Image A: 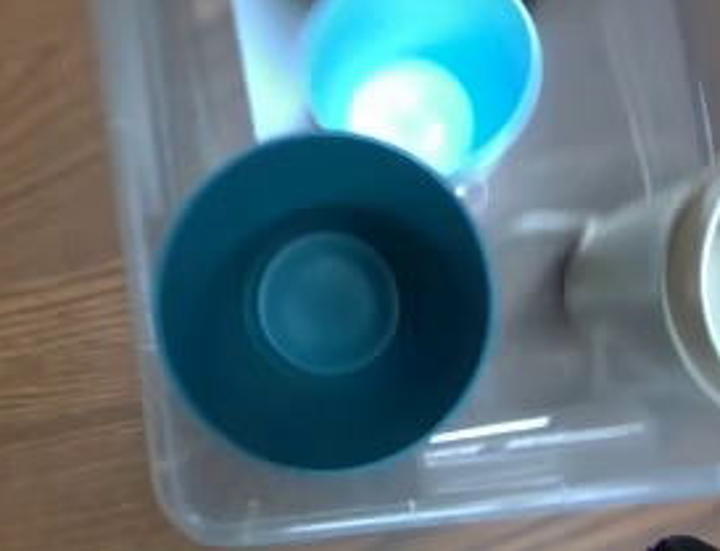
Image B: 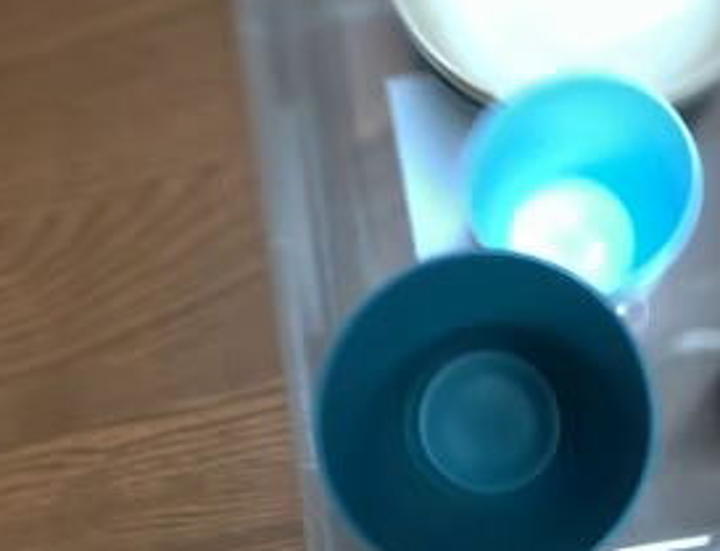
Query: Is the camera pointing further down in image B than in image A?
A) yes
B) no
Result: B)
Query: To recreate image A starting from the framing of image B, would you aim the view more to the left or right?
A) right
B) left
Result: A)
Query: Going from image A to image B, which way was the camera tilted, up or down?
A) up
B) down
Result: A)
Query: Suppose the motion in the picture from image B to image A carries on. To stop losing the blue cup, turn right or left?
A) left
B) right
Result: A)
